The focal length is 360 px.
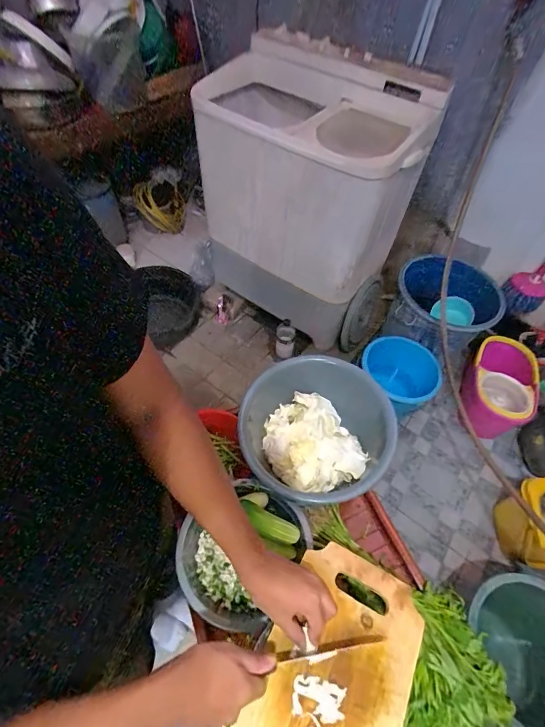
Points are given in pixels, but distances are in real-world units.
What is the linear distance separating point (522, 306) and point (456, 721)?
5.090ft

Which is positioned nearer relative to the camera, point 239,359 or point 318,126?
point 318,126

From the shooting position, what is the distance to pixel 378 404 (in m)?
0.804

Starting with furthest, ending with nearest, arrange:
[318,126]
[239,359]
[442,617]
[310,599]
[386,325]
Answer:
[239,359] > [386,325] > [318,126] > [442,617] > [310,599]

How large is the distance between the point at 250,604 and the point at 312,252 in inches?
45.64

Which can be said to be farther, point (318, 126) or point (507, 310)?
point (507, 310)

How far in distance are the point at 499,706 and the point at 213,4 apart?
86.67 inches

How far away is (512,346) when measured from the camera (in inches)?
62.44

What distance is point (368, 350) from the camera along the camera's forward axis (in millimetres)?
1517

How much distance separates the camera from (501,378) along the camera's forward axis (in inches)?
57.91

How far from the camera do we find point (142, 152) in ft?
6.987

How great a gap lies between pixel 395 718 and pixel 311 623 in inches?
6.05

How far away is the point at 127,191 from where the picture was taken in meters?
2.178

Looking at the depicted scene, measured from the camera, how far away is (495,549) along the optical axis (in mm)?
1308

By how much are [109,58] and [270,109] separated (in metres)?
0.789

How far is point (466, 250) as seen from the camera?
1699 millimetres

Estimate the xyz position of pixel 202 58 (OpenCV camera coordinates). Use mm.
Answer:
(-308, -1344, 1605)

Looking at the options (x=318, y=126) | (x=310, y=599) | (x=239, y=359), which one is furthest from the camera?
(x=239, y=359)

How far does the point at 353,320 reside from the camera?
1.520 metres

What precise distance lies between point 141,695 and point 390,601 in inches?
13.05

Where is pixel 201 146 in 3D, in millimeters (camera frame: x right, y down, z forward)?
(-256, -784, 1319)

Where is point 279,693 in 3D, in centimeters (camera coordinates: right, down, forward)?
(0.8, 40.0, 44.2)

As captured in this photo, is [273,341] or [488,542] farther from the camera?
[273,341]
